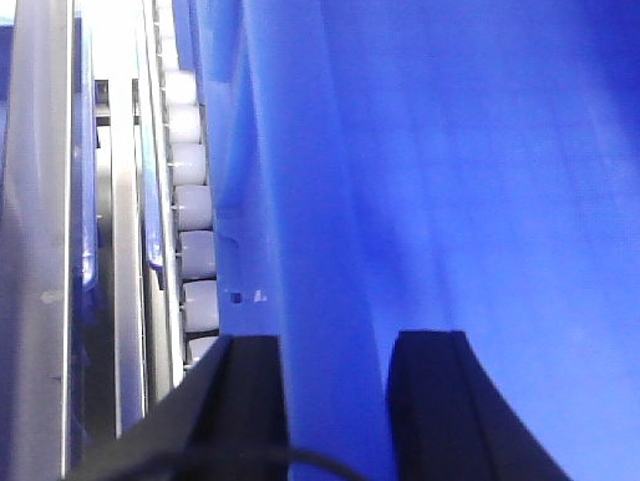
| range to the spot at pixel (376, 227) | 31.5 cm |
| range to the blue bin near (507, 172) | 29.7 cm |
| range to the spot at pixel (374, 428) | 9.5 cm |
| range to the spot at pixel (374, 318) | 33.7 cm |
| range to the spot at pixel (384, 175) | 28.7 cm |
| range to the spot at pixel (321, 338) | 10.3 cm |
